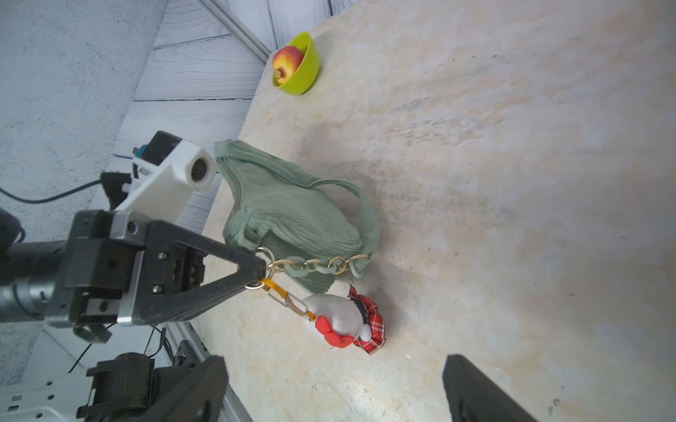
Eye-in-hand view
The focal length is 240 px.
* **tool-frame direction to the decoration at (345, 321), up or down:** Down.
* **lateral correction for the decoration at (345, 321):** Right: 0.8 cm.
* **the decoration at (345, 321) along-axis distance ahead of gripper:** 7.9 cm.
